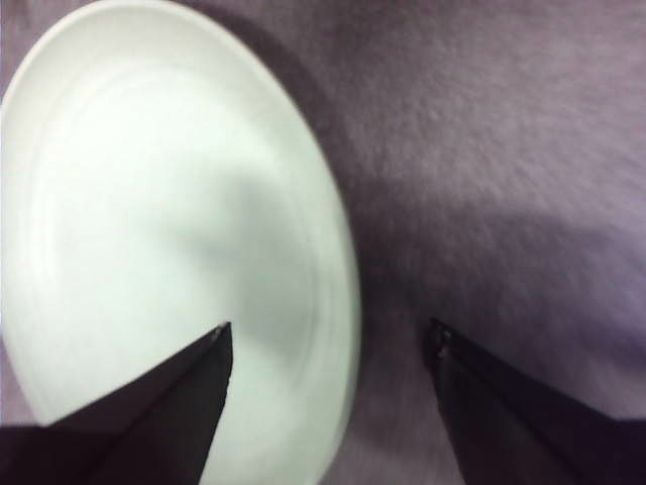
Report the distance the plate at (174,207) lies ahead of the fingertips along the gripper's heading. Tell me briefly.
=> 53 mm in the pointing direction.
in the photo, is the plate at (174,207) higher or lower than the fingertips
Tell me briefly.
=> The plate at (174,207) is higher in the photo.
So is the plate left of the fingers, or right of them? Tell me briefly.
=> left
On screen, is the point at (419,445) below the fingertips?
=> Yes.
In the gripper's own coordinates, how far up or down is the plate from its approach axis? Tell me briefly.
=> 23 mm up.
